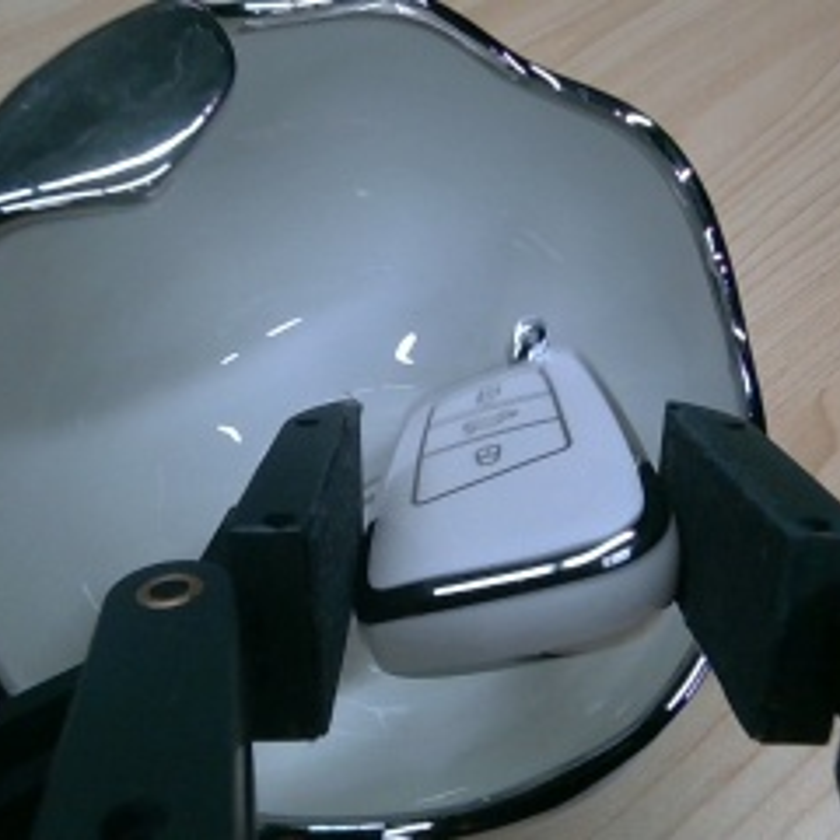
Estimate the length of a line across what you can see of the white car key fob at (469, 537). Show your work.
True size ≈ 4.0 cm
Edge pixels: (362, 580), (649, 467)
Size in the image = sqrt((649 - 362)^2 + (580 - 467)^2) = 308 px
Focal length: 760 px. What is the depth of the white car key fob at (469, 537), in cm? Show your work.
Depth = focal length * true size / size in the image = 760 * 4.0 / 308 = 9.9 cm
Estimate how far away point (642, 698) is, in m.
0.090
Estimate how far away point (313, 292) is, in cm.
15.4
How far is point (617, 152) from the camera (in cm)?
13.3
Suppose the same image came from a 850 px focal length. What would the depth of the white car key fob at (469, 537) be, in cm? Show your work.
Depth = focal length * true size / size in the image = 850 * 4.0 / 308 = 11.0 cm
